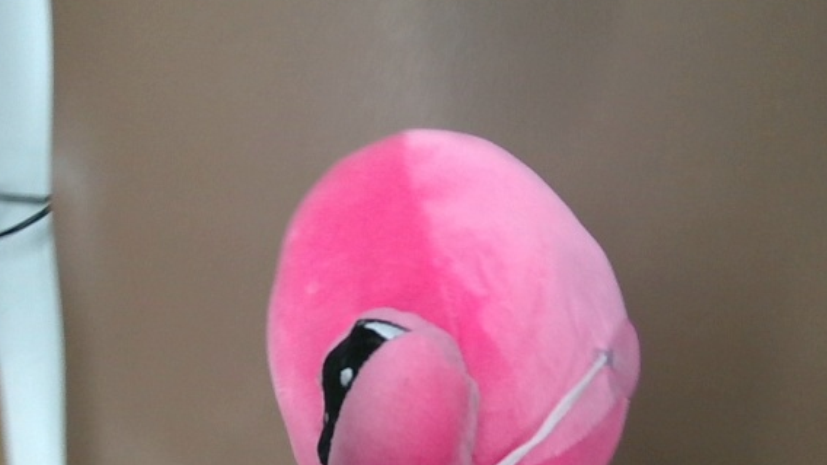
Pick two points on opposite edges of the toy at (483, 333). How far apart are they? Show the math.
Physical size ~ 14.6 cm
Endpoints: (282, 407), (617, 284)
Size in pixels = sqrt((617 - 282)**2 + (407 - 284)**2) = 357 px
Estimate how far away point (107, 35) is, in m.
0.53
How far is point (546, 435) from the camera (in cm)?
20.1
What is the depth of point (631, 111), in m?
0.51
